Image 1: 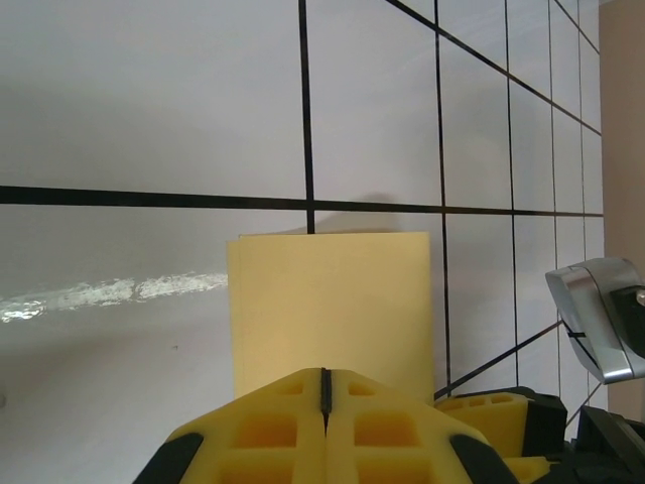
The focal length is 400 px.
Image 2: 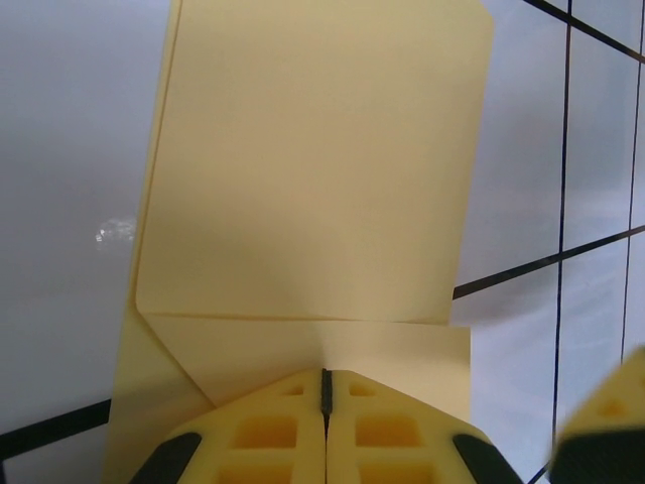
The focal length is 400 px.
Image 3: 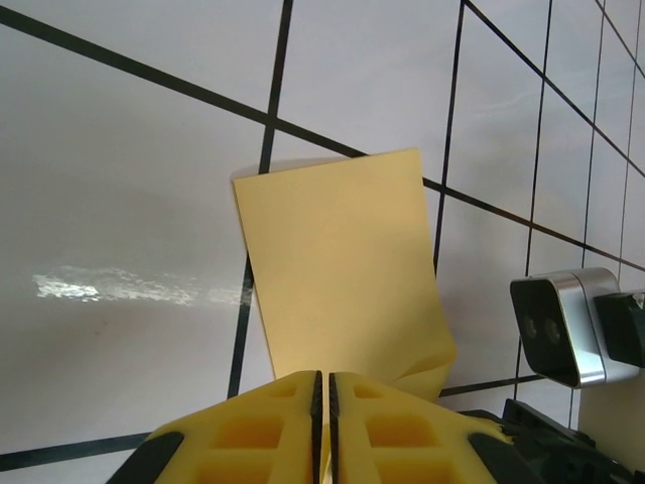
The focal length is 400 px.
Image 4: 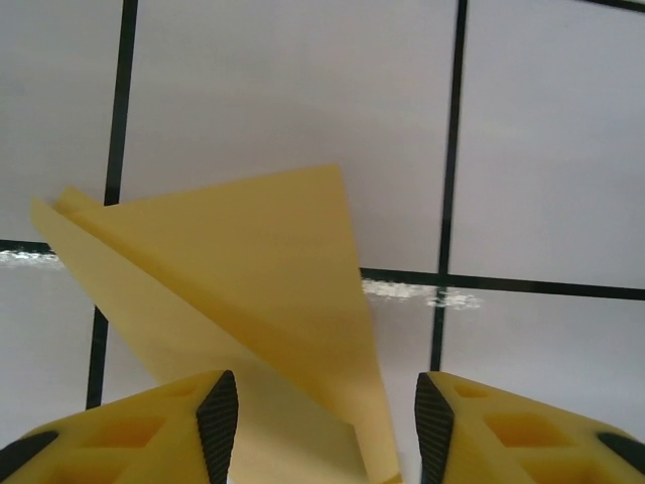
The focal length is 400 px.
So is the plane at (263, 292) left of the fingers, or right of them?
Easy: left.
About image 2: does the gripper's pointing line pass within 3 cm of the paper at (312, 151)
Nope.
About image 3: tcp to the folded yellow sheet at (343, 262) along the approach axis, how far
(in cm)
The folded yellow sheet at (343, 262) is 6.7 cm ahead.
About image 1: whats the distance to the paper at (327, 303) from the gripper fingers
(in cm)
It's 6.4 cm.
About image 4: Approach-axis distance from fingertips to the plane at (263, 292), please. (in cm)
I'd say 3.0 cm.
